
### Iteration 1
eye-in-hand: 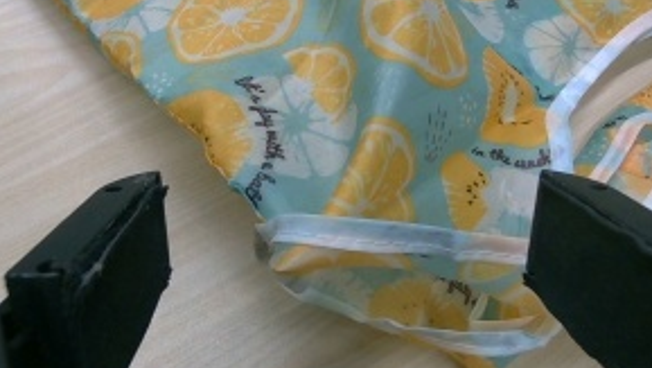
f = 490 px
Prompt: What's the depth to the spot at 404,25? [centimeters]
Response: 16

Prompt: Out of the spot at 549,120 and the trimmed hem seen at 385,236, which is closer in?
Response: trimmed hem seen at 385,236

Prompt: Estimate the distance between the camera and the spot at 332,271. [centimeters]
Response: 15

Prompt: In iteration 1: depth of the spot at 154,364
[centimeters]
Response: 16


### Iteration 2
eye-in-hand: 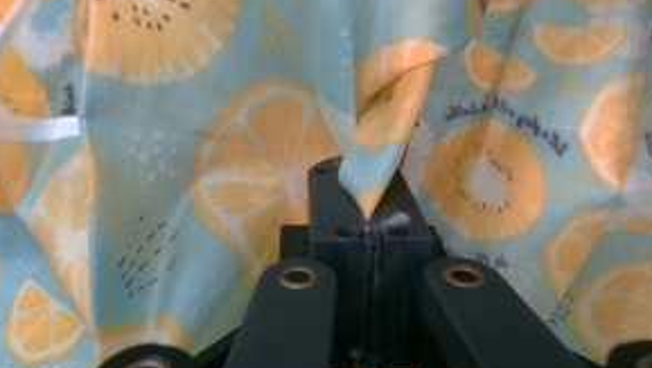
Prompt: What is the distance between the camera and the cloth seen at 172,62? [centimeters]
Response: 12


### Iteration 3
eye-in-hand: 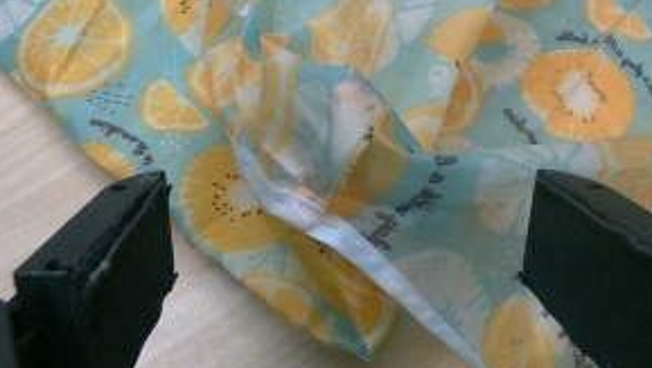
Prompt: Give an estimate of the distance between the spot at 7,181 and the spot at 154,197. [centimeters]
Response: 13


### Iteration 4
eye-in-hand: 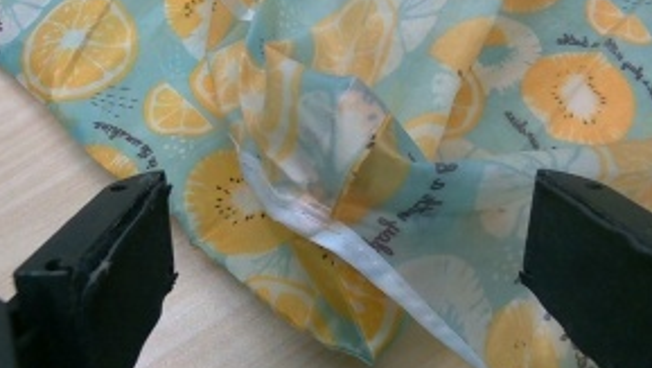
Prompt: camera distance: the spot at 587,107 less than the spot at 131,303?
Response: no

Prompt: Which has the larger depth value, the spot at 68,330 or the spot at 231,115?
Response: spot at 231,115

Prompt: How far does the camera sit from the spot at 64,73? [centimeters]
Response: 20

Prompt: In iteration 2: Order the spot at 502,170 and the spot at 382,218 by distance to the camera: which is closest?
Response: spot at 382,218

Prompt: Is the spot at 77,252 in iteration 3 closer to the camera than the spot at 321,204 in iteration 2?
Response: yes

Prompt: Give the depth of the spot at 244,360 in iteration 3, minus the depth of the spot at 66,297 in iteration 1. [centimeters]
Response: 9

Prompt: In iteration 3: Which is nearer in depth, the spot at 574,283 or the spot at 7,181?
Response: spot at 574,283

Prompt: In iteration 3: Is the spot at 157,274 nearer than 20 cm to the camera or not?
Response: yes

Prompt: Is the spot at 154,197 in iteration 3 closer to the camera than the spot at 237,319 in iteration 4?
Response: yes

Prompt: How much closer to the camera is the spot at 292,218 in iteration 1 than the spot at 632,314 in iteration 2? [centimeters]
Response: 3

